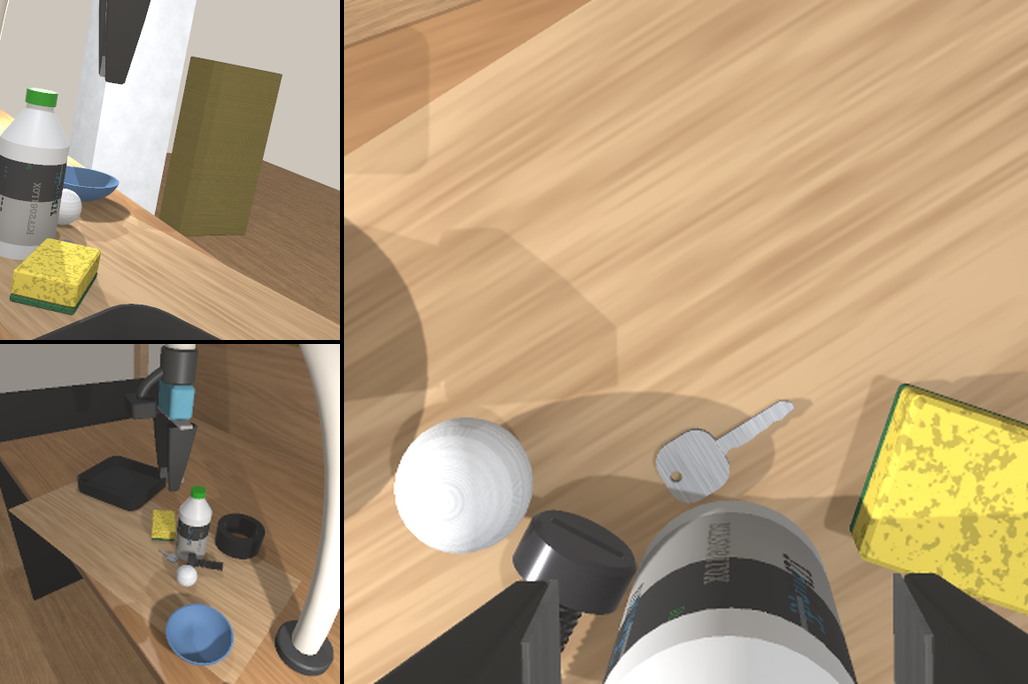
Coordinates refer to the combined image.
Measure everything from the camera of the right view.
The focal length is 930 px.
> Give the lateral move that would center the gripper on the sponge.
right by 8.9 cm
> Operator question: is the bolt on the right of the gripper? Answer yes or no.
no
> From the tips of the fingers, how far is it to the ball?
16.5 cm
